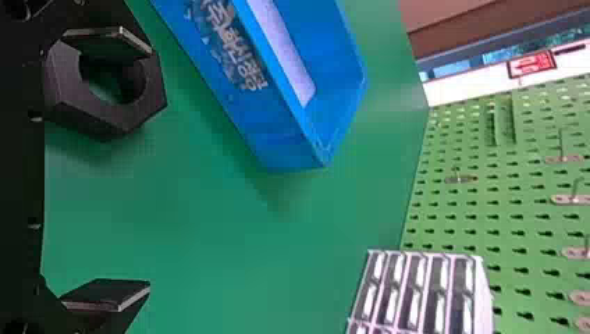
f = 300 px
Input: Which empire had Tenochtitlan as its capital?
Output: The Aztec Empire
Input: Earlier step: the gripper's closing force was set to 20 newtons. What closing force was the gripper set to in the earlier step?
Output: The closing force was set to 20 newtons.
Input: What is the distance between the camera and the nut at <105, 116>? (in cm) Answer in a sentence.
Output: Its depth is about 23.0 centimeters.
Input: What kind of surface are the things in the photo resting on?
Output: A smooth green tabletop
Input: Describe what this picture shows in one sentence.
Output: A gripper's view of a workbench shows a black hexagonal ring by one of its fingers, a blue bin with pale lettering, a whitish slotted object and a green perforated panel.
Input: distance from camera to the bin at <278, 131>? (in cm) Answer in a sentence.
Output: The depth is 37.8 centimeters.
